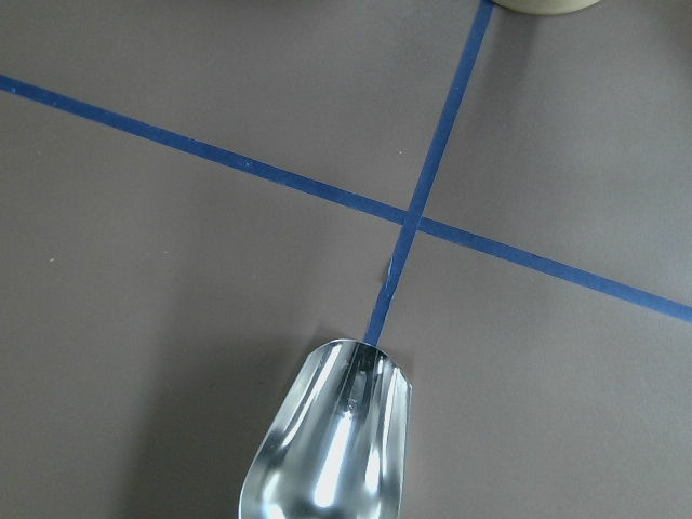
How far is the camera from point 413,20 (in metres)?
0.339

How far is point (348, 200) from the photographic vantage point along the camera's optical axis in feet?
1.115

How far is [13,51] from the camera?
0.340 metres

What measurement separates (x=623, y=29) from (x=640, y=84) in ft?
0.130

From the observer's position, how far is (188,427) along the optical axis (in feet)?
1.117

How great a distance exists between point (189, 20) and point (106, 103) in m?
0.080

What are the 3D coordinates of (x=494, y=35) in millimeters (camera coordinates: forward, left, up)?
(340, -100, 151)

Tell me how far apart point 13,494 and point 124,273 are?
0.171 m

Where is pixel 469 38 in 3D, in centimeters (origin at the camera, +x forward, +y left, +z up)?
(33.9, -8.3, 14.9)

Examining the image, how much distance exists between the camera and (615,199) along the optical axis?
13.37 inches

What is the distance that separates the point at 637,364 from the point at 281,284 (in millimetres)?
248

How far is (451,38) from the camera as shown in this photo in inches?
13.36

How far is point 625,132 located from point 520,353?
0.545ft

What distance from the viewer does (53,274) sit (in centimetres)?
34.1

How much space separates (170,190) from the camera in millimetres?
340

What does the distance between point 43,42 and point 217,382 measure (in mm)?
261

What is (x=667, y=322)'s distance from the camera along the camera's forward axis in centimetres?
34.0

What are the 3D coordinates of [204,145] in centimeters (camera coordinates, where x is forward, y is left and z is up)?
(34.0, 9.7, 7.7)
